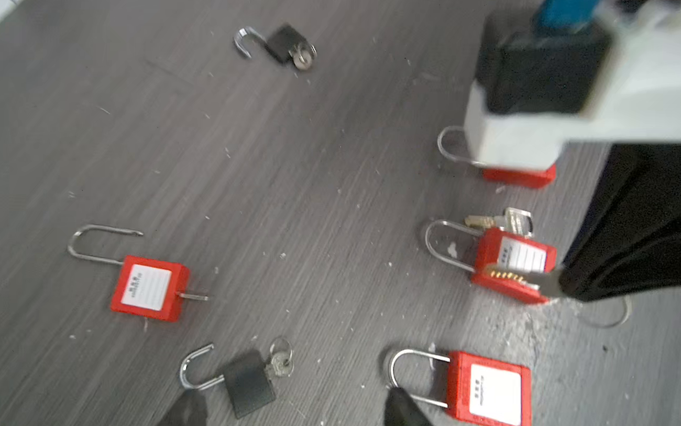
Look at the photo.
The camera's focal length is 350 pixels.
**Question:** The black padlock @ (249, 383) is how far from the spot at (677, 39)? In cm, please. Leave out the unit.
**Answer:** 25.5

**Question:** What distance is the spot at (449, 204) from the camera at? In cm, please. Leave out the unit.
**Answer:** 30.2

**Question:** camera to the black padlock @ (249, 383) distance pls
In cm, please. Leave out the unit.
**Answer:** 23.3

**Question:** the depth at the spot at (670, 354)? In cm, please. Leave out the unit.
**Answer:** 27.8

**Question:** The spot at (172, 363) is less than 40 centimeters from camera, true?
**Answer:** Yes

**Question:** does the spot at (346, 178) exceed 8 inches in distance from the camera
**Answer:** Yes

